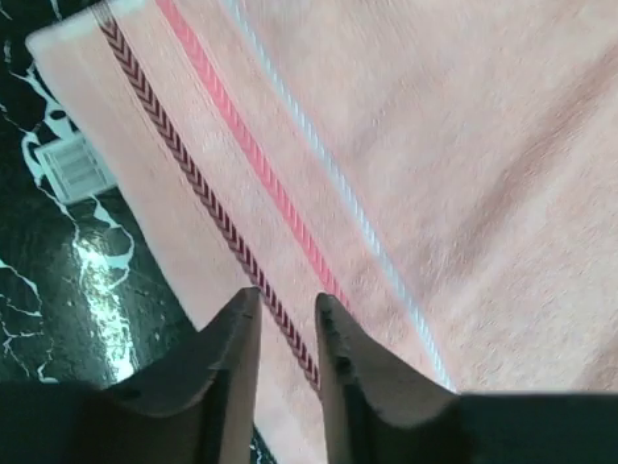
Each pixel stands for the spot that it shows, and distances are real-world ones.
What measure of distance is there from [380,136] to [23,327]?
0.191m

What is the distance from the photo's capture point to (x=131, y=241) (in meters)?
0.234

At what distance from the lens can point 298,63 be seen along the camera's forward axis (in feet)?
0.810

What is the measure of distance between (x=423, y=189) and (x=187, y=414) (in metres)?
0.219

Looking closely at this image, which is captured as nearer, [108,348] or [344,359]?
[344,359]

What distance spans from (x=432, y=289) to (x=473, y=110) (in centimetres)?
9.5

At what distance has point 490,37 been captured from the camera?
0.264 m

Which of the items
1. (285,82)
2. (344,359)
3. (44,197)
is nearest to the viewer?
(344,359)

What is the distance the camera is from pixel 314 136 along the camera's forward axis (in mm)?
250

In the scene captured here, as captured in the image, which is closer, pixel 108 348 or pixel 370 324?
pixel 108 348

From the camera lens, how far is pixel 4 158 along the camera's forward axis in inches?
8.74

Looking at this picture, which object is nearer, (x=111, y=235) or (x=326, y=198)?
(x=111, y=235)

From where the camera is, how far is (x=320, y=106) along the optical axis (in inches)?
9.86

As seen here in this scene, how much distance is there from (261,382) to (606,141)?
0.224 meters

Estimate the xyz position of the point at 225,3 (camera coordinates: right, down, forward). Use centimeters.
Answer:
(-3.8, -10.5, 23.7)

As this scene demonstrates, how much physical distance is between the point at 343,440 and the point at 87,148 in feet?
0.616

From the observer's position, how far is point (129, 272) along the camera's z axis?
0.769ft

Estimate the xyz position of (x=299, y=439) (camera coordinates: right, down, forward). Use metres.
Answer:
(-0.005, 0.102, 0.249)

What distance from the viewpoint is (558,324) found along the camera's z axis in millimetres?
283

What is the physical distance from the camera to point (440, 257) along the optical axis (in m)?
0.268

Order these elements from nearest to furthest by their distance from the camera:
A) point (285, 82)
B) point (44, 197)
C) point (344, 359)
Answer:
point (344, 359) → point (44, 197) → point (285, 82)

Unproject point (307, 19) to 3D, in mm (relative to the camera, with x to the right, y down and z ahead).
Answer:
(-1, -101, 244)

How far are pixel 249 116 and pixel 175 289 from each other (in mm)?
88
